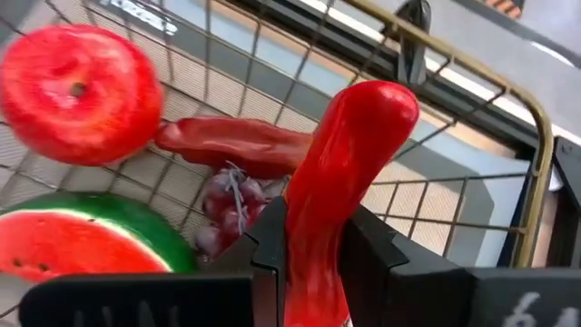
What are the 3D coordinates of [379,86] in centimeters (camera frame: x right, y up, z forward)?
(2.1, 1.7, 6.6)

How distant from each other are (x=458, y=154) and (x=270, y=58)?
18.4 centimetres

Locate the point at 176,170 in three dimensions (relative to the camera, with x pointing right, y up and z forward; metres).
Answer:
(-0.084, -0.005, 0.220)

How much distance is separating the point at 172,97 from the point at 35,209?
113 millimetres

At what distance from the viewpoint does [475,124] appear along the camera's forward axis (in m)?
0.261

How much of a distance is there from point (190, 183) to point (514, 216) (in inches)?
10.75

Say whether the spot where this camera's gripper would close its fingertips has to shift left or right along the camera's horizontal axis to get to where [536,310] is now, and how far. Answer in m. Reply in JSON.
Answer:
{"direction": "right", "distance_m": 0.021}

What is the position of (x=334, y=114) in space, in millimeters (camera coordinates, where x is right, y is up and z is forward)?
(11, 12, 73)

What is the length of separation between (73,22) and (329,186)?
0.258 metres

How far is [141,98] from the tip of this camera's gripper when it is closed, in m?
0.121

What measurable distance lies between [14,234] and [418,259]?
0.213 meters

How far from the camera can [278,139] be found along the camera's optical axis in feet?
0.680

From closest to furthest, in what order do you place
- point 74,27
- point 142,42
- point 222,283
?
point 222,283
point 74,27
point 142,42

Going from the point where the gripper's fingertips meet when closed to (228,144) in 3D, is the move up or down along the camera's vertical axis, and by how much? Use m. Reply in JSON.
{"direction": "up", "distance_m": 0.031}

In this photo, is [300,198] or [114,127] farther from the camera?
[114,127]

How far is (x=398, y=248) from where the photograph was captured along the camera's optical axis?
2.61 inches

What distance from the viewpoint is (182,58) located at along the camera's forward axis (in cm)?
23.4

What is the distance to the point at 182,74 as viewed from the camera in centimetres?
23.2

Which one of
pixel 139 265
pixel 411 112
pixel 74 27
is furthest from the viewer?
pixel 139 265

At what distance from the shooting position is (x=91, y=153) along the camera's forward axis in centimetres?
16.1

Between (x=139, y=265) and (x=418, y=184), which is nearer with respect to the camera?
(x=139, y=265)

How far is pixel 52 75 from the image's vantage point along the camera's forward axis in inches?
5.85

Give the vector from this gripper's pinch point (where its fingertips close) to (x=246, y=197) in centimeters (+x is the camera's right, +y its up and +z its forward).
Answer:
(-3.9, -0.5, 9.1)

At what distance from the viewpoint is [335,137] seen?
7.3 cm

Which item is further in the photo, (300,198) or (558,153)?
(558,153)

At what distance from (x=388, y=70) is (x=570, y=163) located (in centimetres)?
17.5

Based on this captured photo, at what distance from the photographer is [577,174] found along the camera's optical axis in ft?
0.814
